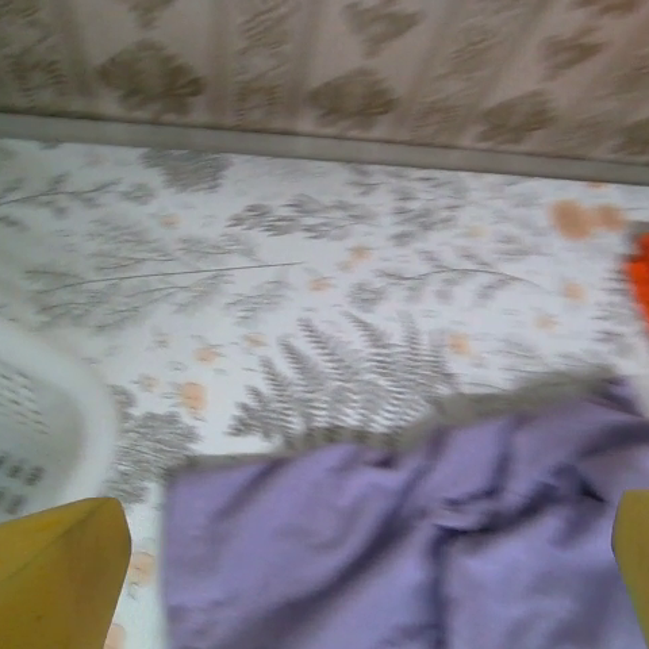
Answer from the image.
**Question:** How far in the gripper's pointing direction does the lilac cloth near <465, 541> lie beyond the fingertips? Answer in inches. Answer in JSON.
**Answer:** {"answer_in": 5.9}

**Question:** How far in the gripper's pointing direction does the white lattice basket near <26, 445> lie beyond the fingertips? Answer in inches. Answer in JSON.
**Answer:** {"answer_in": 6.3}

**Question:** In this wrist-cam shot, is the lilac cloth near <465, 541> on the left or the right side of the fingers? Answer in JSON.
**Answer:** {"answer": "right"}

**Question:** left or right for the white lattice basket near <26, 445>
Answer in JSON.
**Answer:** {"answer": "left"}

